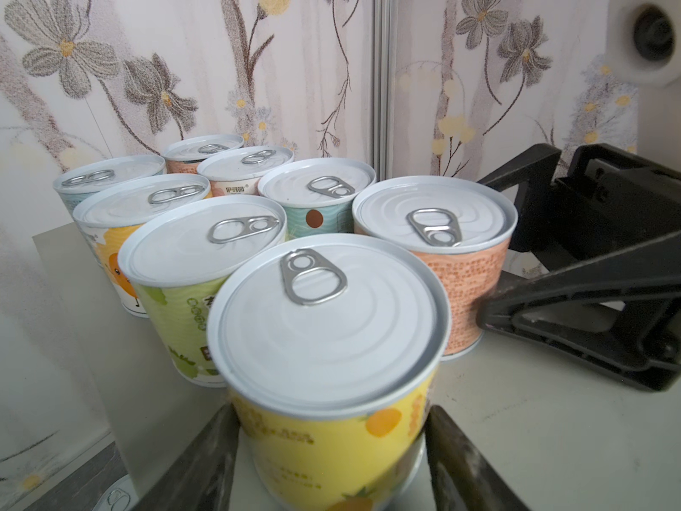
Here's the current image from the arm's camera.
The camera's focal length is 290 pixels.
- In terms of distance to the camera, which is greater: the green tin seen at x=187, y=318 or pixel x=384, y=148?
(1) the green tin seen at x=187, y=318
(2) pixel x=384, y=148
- 2
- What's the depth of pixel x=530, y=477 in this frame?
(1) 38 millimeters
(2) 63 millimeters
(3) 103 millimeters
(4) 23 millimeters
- 3
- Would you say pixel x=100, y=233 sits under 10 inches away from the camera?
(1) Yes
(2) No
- 1
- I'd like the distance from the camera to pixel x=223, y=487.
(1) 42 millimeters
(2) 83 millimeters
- 2
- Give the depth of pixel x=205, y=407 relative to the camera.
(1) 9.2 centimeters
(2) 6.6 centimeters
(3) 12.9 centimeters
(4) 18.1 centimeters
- 3
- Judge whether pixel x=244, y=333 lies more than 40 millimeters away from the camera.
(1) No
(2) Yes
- 2
